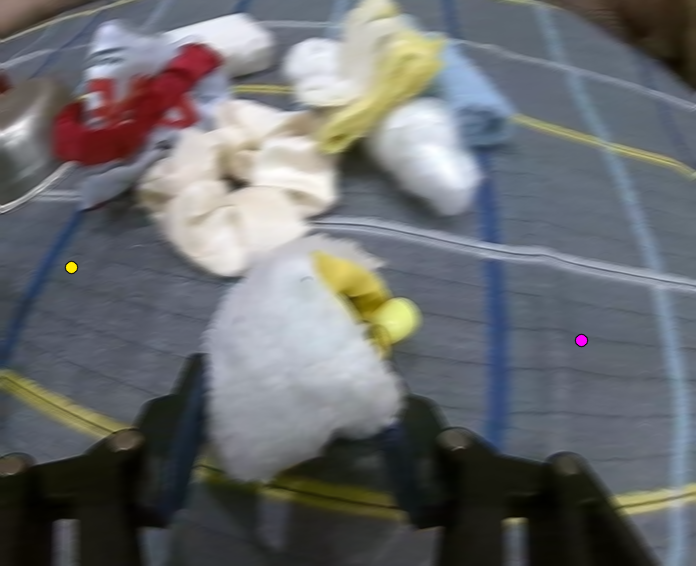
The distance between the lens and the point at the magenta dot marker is 15 centimeters.
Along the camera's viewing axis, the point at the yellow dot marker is 16 centimeters out.
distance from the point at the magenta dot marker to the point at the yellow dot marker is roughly 24 centimeters
